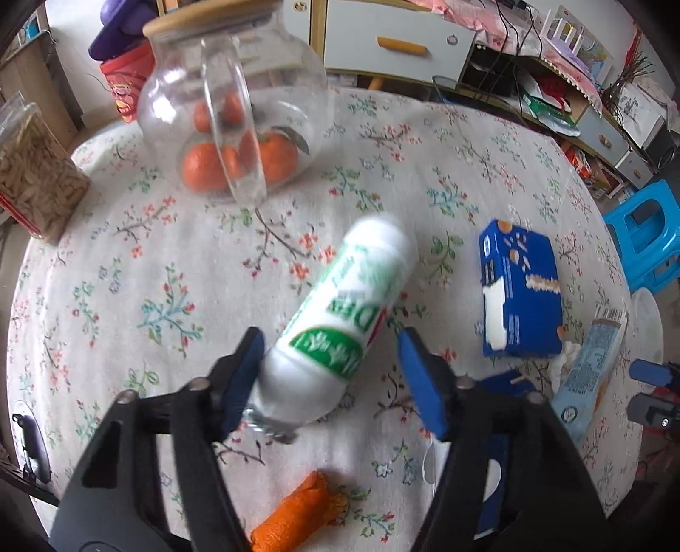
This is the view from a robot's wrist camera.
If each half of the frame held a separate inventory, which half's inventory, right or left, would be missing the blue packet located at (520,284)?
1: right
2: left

2

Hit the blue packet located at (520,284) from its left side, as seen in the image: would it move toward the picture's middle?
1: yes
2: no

2

